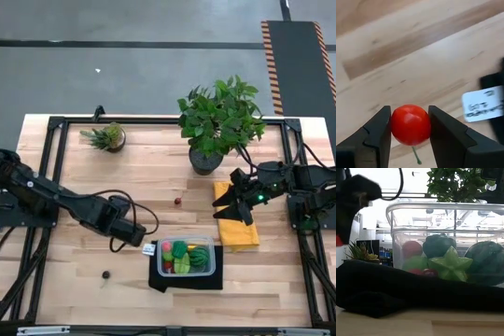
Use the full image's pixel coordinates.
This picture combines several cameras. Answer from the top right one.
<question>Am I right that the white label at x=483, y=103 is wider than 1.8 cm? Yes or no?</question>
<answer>Yes</answer>
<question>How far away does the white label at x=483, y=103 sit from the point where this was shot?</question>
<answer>The depth of the white label at x=483, y=103 is 18.9 cm.</answer>
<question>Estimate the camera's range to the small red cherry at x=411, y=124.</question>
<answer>Along the camera's viewing axis, the small red cherry at x=411, y=124 is 9.4 cm out.</answer>
